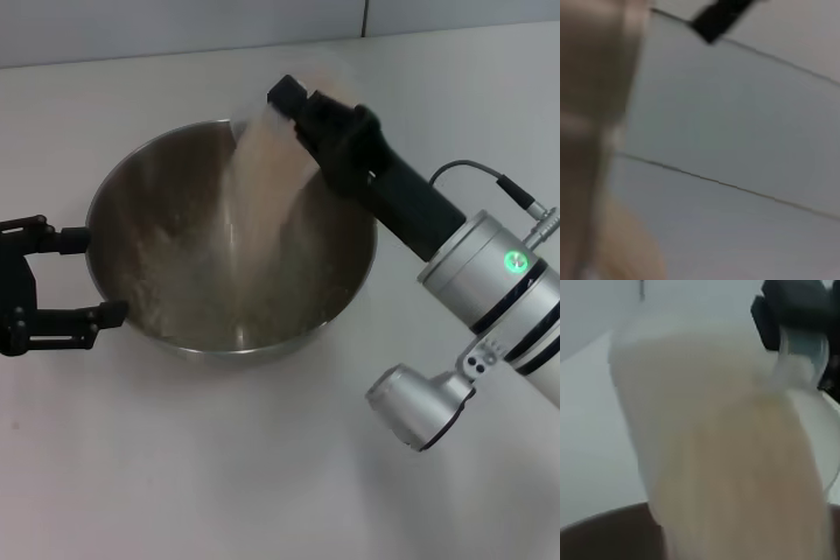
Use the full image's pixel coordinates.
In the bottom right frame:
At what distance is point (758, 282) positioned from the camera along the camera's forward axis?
850mm

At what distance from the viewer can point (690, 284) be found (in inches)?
34.48

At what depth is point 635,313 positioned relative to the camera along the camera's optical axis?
0.89 m

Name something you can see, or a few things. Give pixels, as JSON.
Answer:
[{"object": "grain cup", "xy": [823, 419]}]

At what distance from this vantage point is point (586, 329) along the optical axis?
31.31 inches

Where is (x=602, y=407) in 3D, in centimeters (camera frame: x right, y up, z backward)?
(-7.6, 1.0, -68.1)

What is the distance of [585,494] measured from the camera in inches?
22.11

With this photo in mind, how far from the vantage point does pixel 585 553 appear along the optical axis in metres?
0.36

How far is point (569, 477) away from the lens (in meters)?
0.58

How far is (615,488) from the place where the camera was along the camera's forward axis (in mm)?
569
